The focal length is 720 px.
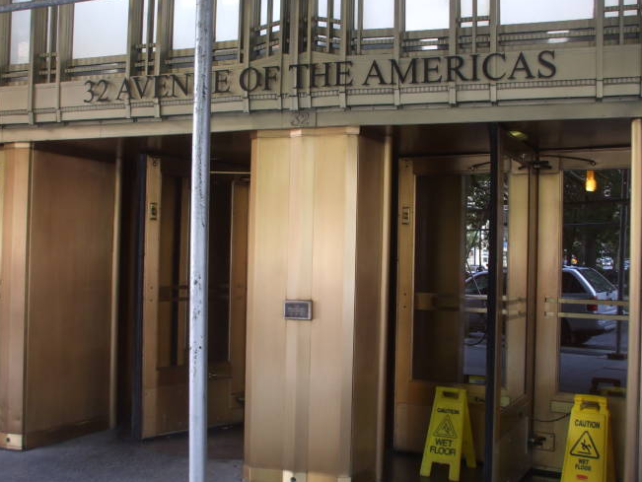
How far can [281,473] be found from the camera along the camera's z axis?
18.0 feet

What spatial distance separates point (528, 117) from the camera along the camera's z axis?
4.89m

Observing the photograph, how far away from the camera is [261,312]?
5.59 meters

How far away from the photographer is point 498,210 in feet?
16.7

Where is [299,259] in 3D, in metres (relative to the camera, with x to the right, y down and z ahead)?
(-0.17, 0.14, 5.51)

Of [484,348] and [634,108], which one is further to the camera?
[484,348]

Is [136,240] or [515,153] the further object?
[136,240]

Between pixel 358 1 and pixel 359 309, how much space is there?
2.30 meters

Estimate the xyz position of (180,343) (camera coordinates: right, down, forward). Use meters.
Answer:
(-1.38, 1.01, 7.16)

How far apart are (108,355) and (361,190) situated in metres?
3.43

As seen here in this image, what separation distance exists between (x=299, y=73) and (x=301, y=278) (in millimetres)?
1534

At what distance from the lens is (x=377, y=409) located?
561cm

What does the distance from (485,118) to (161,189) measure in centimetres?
333

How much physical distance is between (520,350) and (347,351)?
5.15 ft

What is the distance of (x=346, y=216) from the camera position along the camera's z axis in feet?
17.7

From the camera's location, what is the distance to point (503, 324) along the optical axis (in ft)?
17.7

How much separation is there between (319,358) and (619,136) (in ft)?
9.23

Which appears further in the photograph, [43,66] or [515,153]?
[43,66]

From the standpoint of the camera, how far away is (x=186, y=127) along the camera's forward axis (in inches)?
228

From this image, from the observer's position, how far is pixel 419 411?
6.54m

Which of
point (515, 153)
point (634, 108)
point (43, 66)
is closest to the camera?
point (634, 108)

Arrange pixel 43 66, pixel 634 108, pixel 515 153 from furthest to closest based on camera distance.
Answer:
pixel 43 66, pixel 515 153, pixel 634 108

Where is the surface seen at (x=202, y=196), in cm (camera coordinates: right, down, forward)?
(-57, -22, 352)
